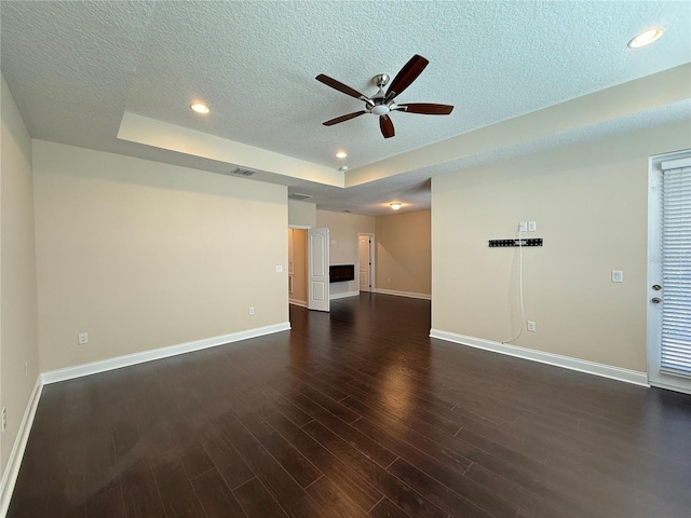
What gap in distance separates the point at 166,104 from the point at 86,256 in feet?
6.77

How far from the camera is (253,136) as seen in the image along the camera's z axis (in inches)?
146

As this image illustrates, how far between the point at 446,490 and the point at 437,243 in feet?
11.7

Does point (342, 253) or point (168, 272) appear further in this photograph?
point (342, 253)

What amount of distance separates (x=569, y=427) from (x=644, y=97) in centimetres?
302

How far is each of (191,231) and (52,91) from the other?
2189 mm

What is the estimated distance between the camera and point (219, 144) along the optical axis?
376cm

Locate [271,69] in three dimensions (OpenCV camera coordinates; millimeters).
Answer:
(-619, -1586, 2334)

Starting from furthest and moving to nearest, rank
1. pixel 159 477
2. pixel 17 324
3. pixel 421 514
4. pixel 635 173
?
1. pixel 635 173
2. pixel 17 324
3. pixel 159 477
4. pixel 421 514

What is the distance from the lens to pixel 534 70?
2404mm

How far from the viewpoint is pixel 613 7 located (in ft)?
5.86

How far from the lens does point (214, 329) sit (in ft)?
14.5

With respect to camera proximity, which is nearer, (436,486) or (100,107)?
(436,486)

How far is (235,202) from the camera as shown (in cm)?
463

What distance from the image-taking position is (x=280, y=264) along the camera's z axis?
5273 mm

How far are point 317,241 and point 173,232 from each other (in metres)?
3.53

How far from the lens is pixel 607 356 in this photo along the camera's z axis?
322 cm

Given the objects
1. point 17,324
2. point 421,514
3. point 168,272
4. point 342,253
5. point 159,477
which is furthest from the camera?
point 342,253

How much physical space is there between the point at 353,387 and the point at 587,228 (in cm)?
333

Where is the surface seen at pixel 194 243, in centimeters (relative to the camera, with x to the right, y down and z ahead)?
(-227, -24, 420)

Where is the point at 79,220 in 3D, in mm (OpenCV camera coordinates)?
(-3144, -453, 3293)

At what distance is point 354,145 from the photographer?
4.02 meters

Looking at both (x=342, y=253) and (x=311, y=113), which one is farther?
(x=342, y=253)
